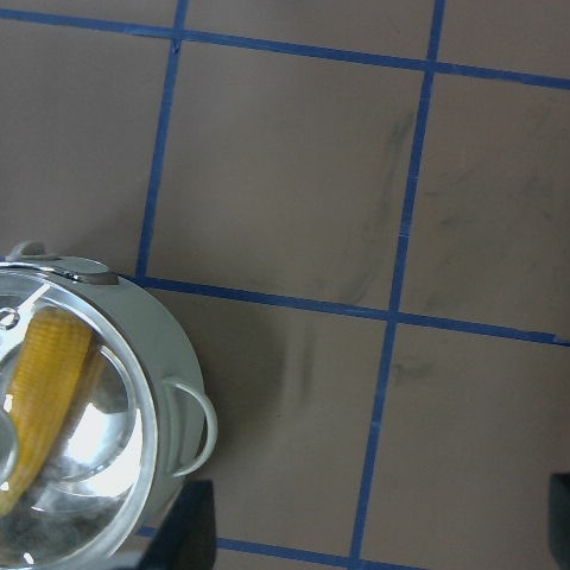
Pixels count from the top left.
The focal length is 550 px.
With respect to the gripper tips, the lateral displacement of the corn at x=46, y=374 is 242 mm left.
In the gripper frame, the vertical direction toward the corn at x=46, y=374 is down.
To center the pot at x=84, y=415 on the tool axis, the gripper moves 235 mm left and 86 mm down.
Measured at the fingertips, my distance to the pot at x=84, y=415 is 406 mm.
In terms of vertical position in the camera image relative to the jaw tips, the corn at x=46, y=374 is further up.
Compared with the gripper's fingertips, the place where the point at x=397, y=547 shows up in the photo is lower.
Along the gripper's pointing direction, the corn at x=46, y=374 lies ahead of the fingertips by 272 mm.
